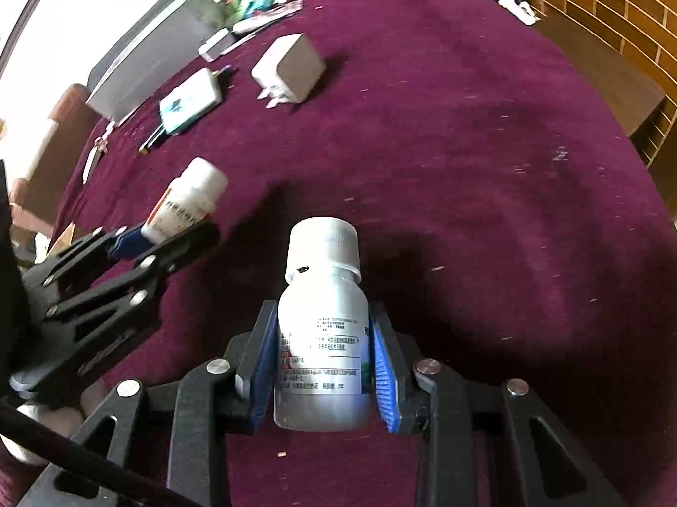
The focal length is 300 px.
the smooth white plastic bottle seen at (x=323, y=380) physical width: 1.2 inches
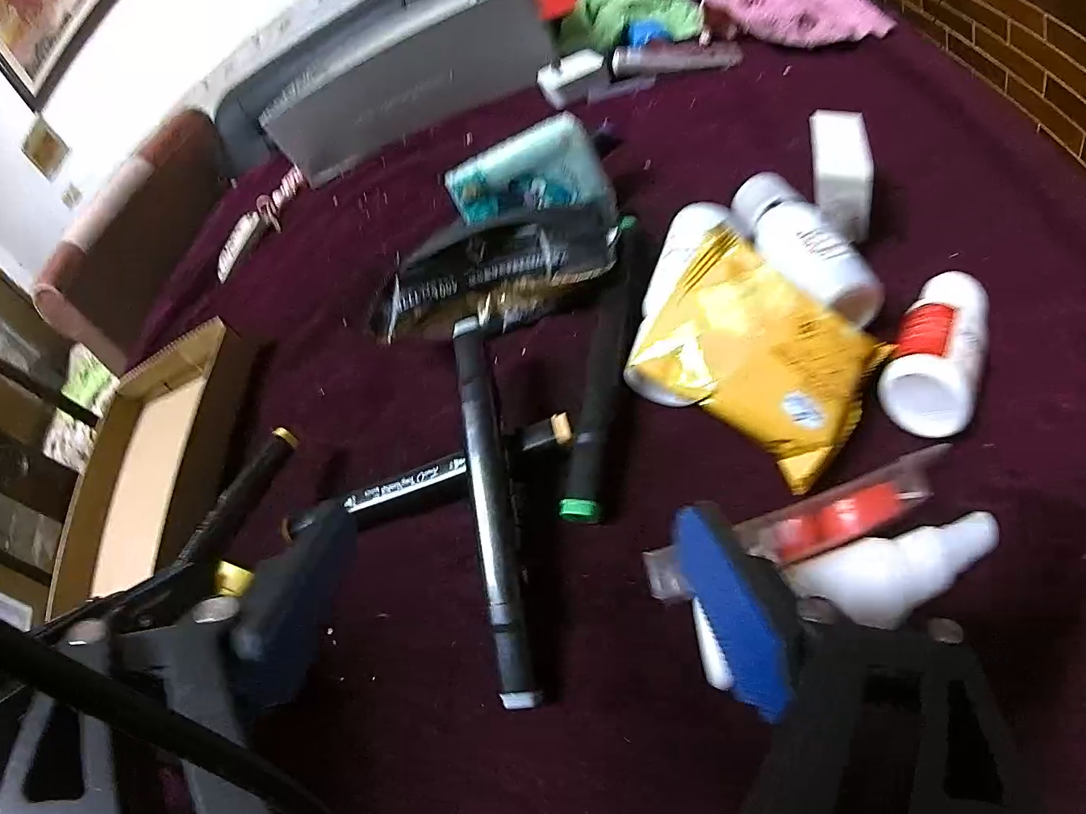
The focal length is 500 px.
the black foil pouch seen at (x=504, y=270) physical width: 2.0 inches
